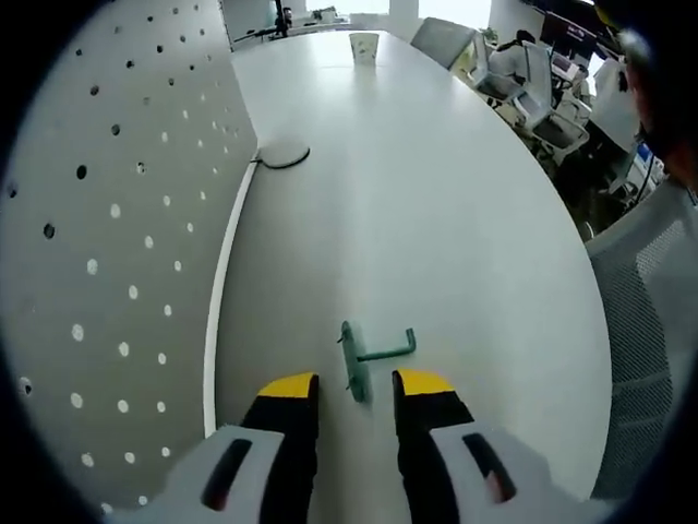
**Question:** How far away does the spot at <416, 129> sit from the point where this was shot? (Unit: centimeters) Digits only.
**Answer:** 22.9

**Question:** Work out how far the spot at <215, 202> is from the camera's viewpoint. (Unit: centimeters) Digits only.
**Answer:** 14.1

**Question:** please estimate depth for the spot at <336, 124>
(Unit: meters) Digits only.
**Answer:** 0.235

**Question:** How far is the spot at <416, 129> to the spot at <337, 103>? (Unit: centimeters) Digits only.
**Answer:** 12.3

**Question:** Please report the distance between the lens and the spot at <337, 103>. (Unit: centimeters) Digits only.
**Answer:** 26.5

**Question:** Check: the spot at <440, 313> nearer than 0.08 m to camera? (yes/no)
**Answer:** no

